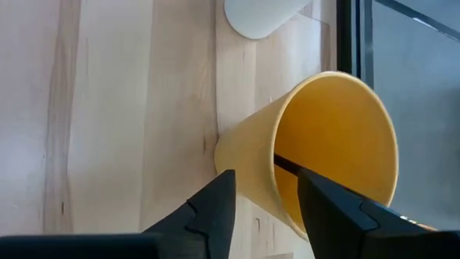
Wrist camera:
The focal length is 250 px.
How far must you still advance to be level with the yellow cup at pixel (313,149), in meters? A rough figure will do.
0.06m
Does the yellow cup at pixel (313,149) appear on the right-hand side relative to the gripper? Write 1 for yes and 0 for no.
1
